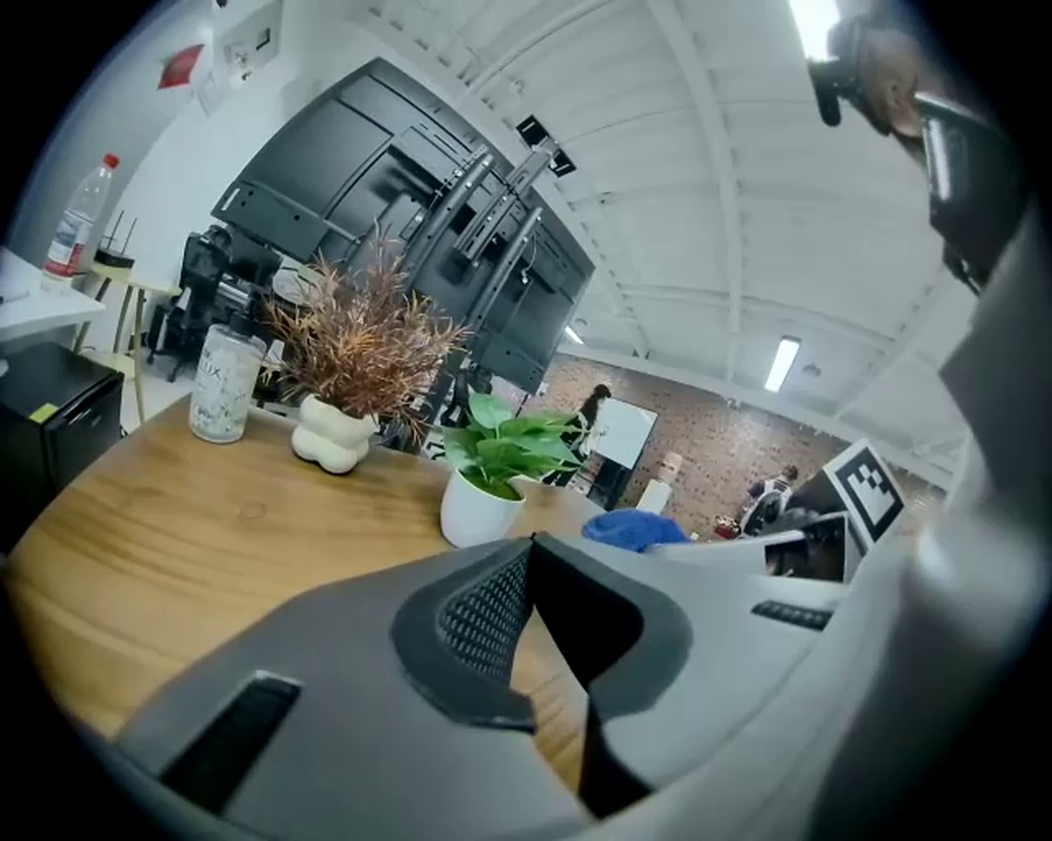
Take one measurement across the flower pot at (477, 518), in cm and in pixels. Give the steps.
True span ≈ 8.2 cm
Edge pixels: (442, 502), (507, 531)
Apparent span = √((507 - 442)² + (531 - 502)²) = 71 px
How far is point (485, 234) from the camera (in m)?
0.587
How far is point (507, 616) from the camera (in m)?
0.080
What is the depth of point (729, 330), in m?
2.220
